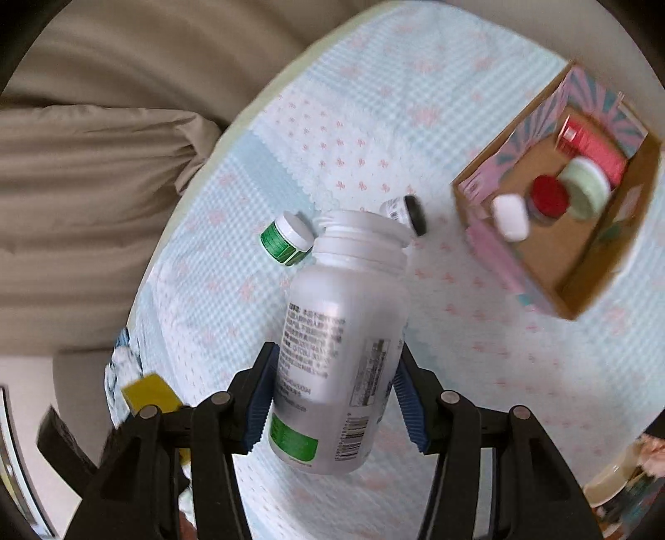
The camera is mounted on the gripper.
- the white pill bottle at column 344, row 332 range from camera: 7.6 centimeters.
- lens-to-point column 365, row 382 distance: 8.1 centimeters.
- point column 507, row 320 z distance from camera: 24.3 centimeters.
